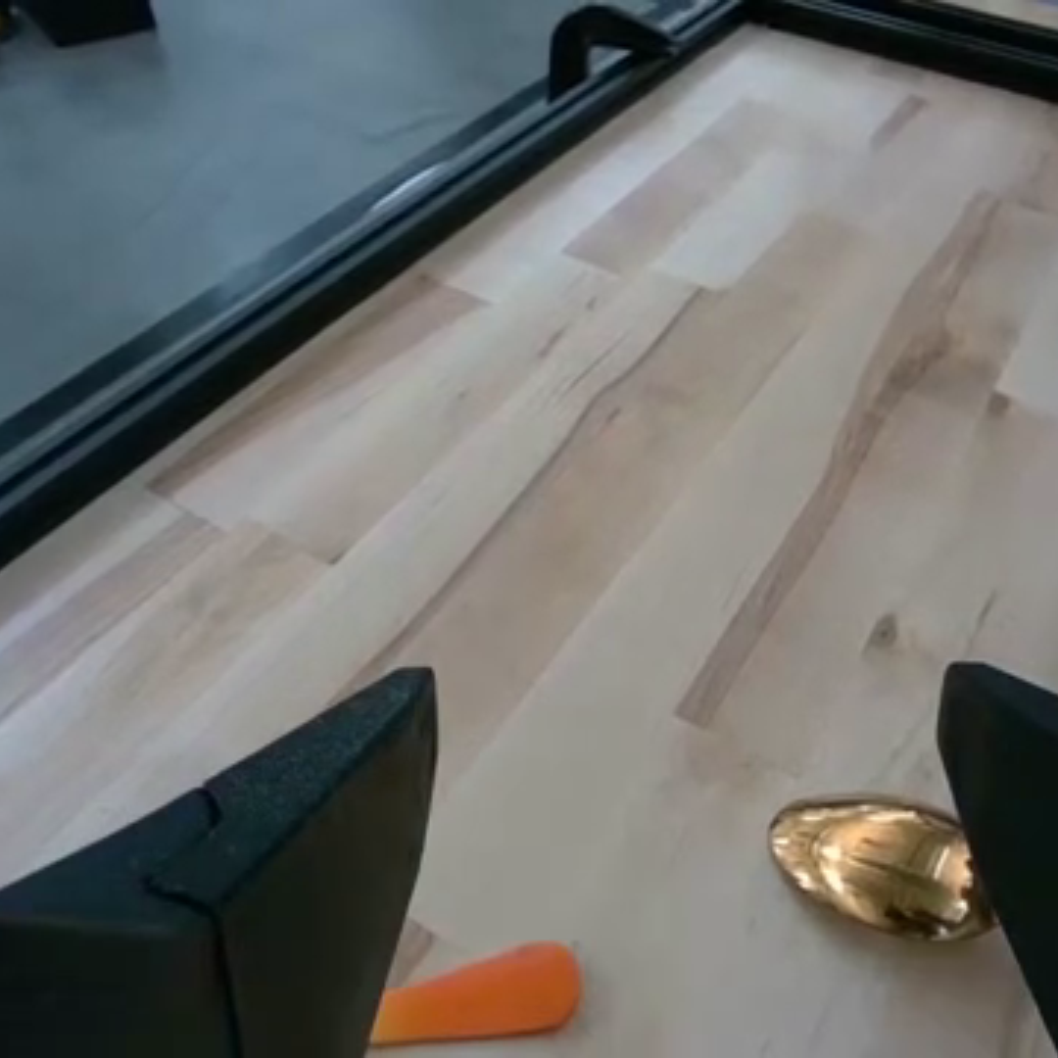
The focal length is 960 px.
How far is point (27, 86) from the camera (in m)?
2.61
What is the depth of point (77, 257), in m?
2.10
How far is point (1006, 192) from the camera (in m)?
0.55
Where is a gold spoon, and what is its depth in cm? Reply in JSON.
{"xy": [868, 850], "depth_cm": 27.2}
